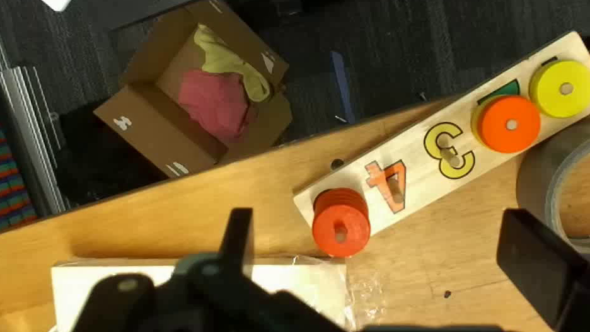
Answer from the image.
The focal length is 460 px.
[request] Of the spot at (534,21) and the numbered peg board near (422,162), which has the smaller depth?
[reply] The nearer one is the numbered peg board near (422,162).
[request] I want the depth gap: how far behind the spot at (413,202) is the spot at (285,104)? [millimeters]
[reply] Around 833 millimeters, I think.
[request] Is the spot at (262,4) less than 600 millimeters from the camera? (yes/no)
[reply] No.
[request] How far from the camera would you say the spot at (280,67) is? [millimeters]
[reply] Approximately 1125 millimeters.
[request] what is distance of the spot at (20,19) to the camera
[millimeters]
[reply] 1233 millimeters or so.
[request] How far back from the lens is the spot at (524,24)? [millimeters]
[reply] It's 1079 millimeters away.
